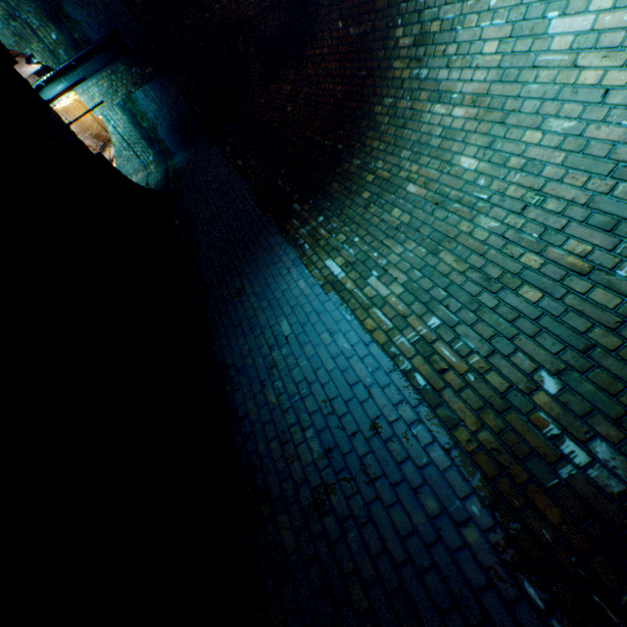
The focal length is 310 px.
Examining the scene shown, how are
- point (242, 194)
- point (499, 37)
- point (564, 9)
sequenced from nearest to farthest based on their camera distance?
point (564, 9), point (499, 37), point (242, 194)

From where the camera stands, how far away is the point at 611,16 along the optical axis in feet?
6.18

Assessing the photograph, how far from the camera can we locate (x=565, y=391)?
5.56ft

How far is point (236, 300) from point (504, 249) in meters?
2.71

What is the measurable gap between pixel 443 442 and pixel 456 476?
0.19 m

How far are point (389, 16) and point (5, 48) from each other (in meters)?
6.54

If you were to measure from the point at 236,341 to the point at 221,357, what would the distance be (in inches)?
8.4

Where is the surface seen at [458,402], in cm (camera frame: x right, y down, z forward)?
(89, 55, 193)

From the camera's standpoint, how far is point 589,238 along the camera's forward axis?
1.92m

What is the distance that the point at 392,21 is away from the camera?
3.57 m

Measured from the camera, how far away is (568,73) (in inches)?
83.0

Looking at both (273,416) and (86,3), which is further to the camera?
(86,3)

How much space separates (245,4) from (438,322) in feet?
31.0

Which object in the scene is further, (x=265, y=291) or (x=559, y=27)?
(x=265, y=291)

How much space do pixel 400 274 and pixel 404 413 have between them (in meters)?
1.24

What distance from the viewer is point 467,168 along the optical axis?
2717mm

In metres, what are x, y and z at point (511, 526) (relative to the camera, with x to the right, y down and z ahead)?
(0.95, 1.02, 1.50)

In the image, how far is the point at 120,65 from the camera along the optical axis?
927 centimetres

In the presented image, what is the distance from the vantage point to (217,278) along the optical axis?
4211mm

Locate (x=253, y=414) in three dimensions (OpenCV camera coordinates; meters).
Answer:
(-0.49, 0.83, 2.57)

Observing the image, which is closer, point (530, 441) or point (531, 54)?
point (530, 441)

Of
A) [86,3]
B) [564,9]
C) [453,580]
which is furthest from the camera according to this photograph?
[86,3]

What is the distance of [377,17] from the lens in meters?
3.78
